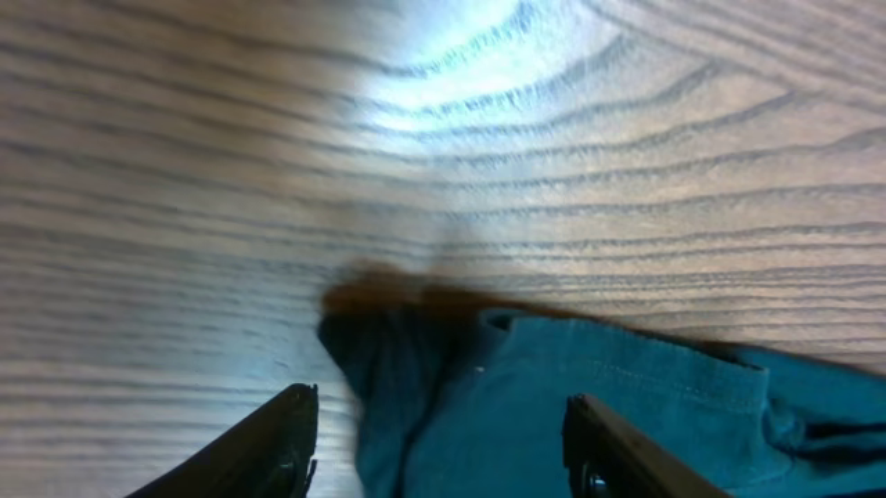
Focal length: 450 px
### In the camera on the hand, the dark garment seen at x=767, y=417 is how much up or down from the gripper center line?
6.3 centimetres down

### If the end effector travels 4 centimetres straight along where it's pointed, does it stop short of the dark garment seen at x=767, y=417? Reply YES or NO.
YES

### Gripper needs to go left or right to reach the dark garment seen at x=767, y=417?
Right

